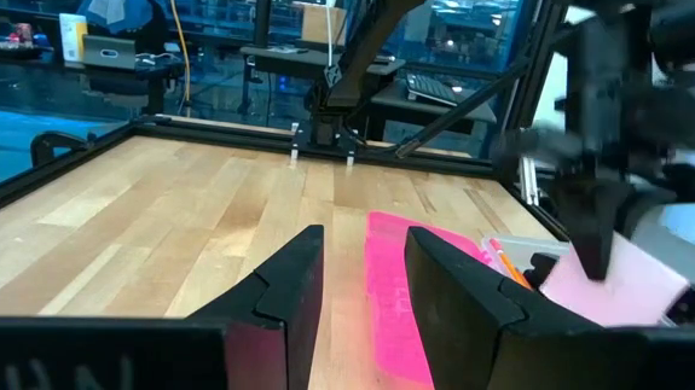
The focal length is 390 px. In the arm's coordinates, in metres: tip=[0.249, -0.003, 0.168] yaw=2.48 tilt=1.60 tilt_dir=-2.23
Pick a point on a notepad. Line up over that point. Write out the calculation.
Notepad: at (612, 287)
Where the gripper would land: below the image
Gap right in the image ≈ 0.206 m
Gap up in the image ≈ 0.140 m
Image right, in the arm's axes = (cos(yaw), sin(yaw)) = (cos(2.48), sin(2.48)) = (-0.789, 0.614)
Image up, in the arm's axes = (-sin(yaw), cos(yaw)) = (-0.614, -0.789)
Move = gap right · image right + gap up · image up = 0.206 · (-0.789, 0.614) + 0.140 · (-0.614, -0.789) = (-0.248, 0.016) m
Target = tip + move = (0.249, -0.003) + (-0.248, 0.016) = (0.001, 0.013) m
Length of the move = √((-0.248)² + 0.016²) = 0.249 m
Lined up already (within 0.02 m)? 0.249 ≥ 0.02, so no
